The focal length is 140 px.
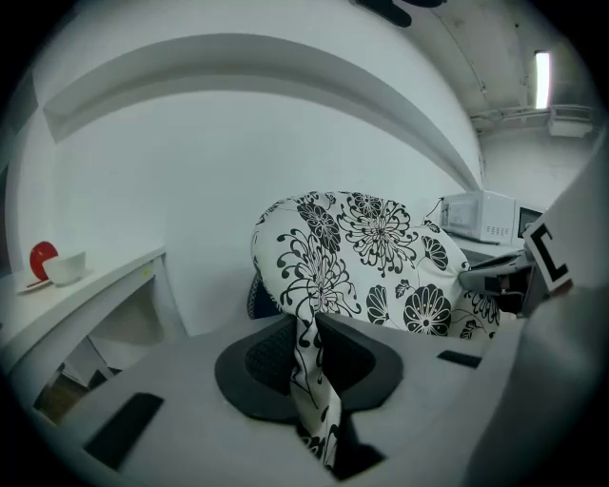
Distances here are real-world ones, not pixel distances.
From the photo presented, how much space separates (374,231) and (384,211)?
0.050 m

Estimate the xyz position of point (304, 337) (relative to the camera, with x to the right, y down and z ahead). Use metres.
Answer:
(-0.001, 0.063, 0.087)

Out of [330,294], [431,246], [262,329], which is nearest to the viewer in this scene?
[262,329]

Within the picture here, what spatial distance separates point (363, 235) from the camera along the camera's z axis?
192mm

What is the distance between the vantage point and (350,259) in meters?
0.161

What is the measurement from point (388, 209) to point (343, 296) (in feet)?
0.578

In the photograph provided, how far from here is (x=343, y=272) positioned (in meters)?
0.148

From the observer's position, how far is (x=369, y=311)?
140 mm

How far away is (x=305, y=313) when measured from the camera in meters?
0.091

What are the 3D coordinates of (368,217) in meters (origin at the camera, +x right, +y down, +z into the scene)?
(0.099, -0.041, 0.212)

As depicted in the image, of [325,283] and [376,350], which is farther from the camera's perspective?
[325,283]

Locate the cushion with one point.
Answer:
[255, 298]

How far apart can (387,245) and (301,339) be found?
0.572 ft

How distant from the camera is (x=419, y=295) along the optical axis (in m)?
0.154

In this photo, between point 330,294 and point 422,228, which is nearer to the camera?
point 330,294

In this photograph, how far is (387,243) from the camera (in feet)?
0.645

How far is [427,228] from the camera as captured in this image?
202mm

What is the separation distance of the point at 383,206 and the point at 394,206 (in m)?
0.025
